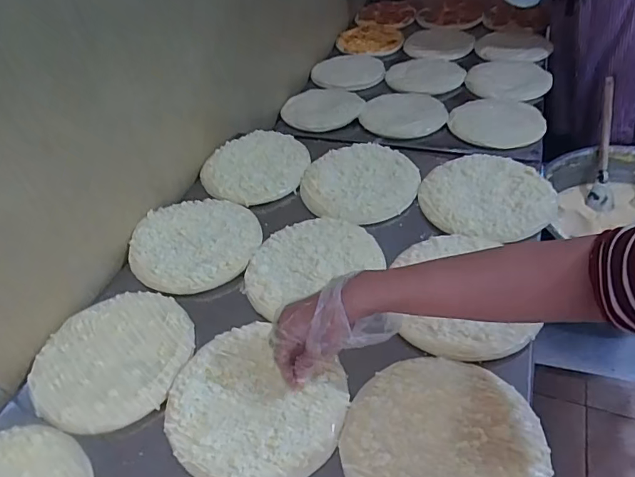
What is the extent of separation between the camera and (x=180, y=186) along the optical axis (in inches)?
33.86

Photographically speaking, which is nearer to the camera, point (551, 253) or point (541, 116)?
point (551, 253)

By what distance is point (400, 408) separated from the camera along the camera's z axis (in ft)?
1.686

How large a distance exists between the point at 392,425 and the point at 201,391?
0.734 feet

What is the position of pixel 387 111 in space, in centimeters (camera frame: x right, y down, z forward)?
(15.9, -29.0, 108.8)

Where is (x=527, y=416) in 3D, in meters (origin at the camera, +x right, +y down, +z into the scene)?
(0.220, 0.187, 0.498)

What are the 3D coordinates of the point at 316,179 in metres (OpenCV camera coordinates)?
(-0.002, -0.103, 0.833)

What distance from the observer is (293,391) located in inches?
21.41

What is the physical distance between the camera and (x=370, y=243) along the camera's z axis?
70.4cm

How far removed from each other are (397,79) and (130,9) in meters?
0.676

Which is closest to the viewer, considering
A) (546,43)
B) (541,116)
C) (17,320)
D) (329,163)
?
(17,320)

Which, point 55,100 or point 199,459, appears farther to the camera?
point 55,100

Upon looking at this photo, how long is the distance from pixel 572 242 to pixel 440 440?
23.9 cm

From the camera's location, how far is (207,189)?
0.866 metres

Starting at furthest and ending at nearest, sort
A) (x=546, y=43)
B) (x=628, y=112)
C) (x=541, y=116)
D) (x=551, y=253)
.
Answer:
1. (x=546, y=43)
2. (x=628, y=112)
3. (x=541, y=116)
4. (x=551, y=253)

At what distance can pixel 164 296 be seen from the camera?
683 millimetres

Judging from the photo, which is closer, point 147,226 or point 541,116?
point 147,226

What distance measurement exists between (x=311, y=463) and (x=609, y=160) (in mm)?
883

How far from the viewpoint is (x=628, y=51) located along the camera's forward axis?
110.5cm

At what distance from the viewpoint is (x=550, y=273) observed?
0.395m

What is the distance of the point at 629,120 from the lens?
123.0cm

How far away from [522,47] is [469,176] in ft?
2.402

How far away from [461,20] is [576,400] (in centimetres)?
114.4
